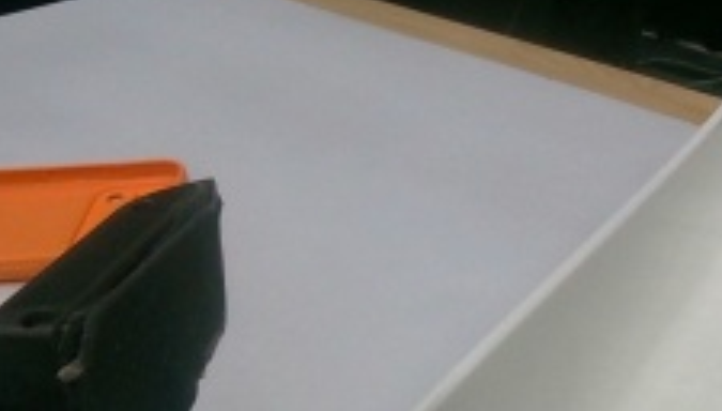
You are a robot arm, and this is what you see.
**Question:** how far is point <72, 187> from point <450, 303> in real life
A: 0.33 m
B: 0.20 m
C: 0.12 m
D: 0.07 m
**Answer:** B

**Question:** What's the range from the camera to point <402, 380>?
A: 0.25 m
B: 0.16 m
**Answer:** A

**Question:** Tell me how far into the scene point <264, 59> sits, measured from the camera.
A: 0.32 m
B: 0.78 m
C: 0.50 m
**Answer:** C

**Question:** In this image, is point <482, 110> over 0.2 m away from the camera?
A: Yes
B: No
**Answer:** A

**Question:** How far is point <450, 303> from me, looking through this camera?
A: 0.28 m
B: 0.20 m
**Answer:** A

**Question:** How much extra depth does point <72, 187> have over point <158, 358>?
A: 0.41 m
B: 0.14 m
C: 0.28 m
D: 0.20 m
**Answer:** C

